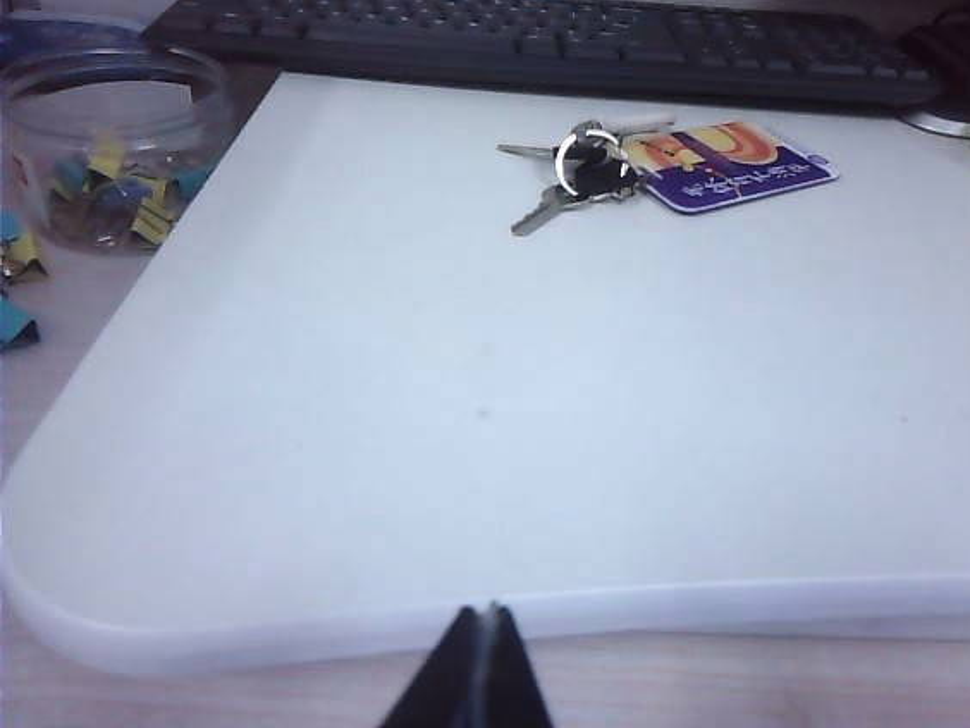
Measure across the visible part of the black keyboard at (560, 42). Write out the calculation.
Real span ~ 43.3 cm
Edges: (167, 11), (930, 73)
Apparent span = sqrt((930 - 167)**2 + (73 - 11)**2) = 766 px
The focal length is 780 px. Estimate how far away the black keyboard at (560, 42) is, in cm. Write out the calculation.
Distance = focal length * real span / apparent span = 780 * 43.3 / 766 = 44.1 cm
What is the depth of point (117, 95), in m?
0.392
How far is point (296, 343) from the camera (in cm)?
25.4
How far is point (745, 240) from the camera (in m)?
0.340
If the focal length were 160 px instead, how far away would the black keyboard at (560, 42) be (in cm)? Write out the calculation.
Distance = focal length * real span / apparent span = 160 * 43.3 / 766 = 9.0 cm
